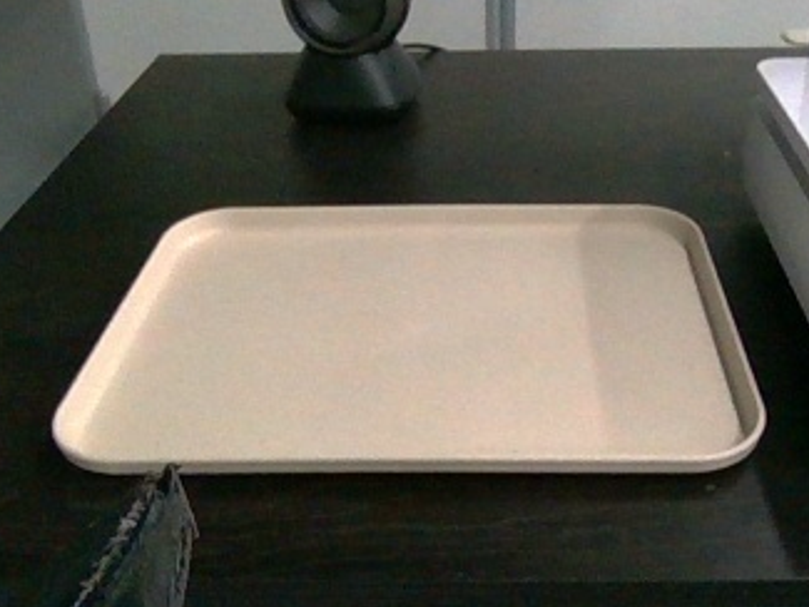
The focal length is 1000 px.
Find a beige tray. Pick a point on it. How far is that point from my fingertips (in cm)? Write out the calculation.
Where the fingertips would meet: at (586, 499), depth ≈ 10.0 cm
Beige tray: at (342, 337), depth ≈ 50.0 cm
Forward = object depth − fingertip depth = 50.0 − 10.0 = 40.0 cm
Right of the fingertips ≈ -8.7 cm
Down from the fingertips ≈ 0.9 cm
Total distance = √(forward² + right² + down²) = √(40.0² + (-8.7)² + 0.9²) = 40.9 cm
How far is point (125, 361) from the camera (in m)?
0.481
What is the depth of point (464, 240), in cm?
57.7
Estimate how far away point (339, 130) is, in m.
0.726
